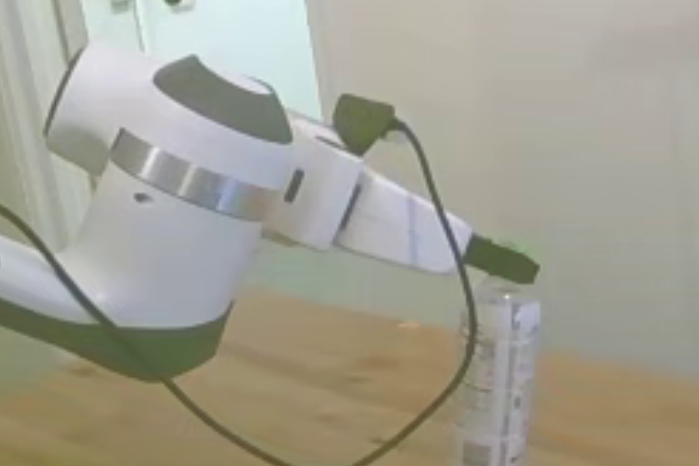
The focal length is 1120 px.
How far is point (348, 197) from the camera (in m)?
0.68
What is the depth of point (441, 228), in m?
0.69
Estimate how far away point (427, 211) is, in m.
0.69
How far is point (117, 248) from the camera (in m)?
0.61
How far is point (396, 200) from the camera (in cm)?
68.5
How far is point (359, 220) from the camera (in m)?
0.69
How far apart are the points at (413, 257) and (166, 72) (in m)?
0.19
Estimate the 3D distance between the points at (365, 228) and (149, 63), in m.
0.17
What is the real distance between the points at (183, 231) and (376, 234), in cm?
13.1
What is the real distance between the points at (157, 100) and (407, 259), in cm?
18.4
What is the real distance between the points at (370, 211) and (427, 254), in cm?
4.5
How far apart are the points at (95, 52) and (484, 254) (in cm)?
29.9
